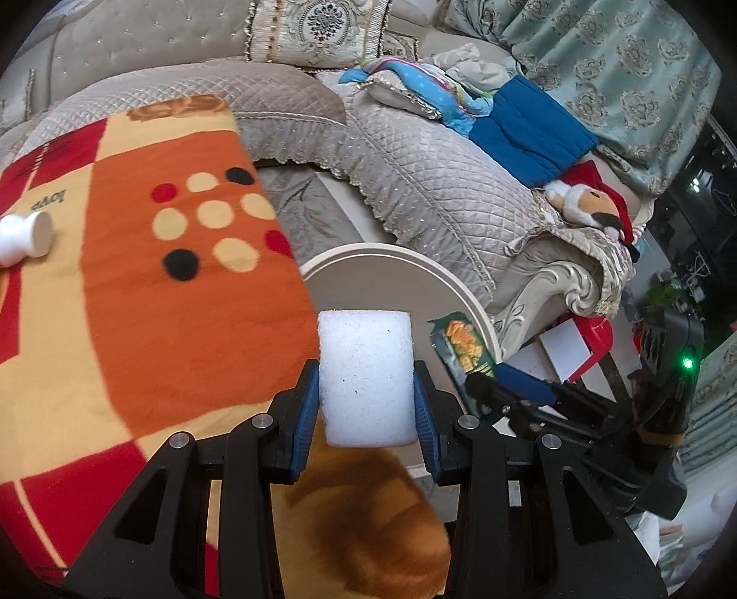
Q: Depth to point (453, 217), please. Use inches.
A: It's 27in away.
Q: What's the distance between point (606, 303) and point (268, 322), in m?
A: They're about 0.58m apart.
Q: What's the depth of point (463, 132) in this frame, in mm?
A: Around 855mm.
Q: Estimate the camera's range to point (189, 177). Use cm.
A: The camera is 22cm from point (189, 177).
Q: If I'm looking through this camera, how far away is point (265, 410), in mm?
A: 140mm.
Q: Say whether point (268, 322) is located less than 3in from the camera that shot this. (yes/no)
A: No.
